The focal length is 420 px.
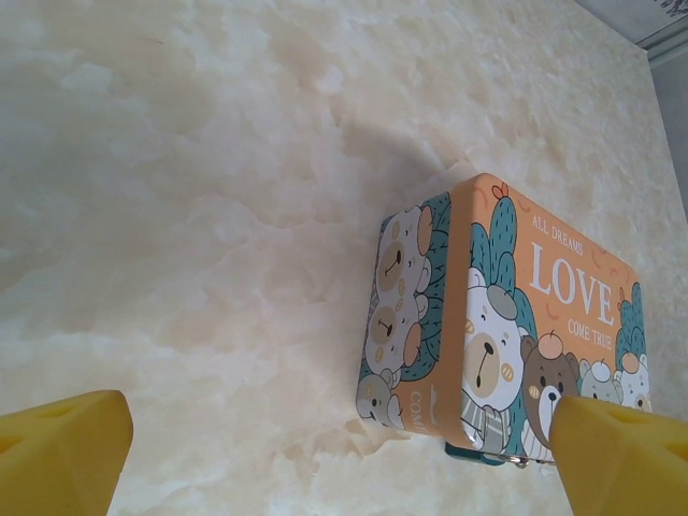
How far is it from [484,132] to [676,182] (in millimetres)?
444

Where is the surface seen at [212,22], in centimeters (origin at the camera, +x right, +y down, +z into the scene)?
(-6.6, -12.7, 22.2)

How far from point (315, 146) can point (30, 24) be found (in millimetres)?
138

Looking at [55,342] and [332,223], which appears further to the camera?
[332,223]

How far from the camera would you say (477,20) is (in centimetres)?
37.5

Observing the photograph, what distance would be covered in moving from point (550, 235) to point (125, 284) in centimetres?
21.4

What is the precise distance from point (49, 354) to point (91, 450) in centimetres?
9.5

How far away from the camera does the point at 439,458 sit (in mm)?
251

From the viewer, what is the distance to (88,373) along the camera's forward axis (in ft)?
0.529

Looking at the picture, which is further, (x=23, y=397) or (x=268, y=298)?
(x=268, y=298)

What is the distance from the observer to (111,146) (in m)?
0.182

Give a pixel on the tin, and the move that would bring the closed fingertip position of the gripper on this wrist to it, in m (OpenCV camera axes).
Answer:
[538,312], offset (0.100, -0.009, 0.116)

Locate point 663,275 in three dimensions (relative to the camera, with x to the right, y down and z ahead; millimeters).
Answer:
(393, 17, 503)

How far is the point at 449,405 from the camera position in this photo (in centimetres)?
17.2

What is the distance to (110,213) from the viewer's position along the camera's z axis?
176 mm

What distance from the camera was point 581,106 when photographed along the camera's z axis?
463 millimetres

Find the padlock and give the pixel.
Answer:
(483, 453)

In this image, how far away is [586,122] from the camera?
46.2cm

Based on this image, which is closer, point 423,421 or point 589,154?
point 423,421
